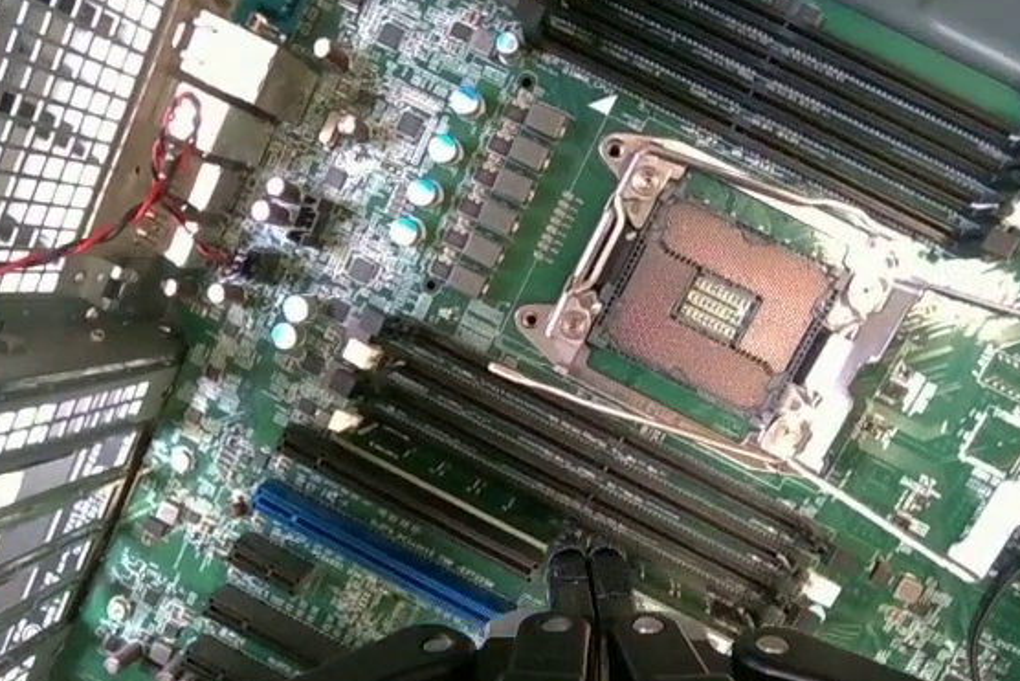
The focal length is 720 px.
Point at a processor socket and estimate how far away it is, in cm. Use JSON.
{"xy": [709, 309], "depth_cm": 21.3}
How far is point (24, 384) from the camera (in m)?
0.171
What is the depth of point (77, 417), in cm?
19.4
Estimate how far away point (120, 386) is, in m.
0.206
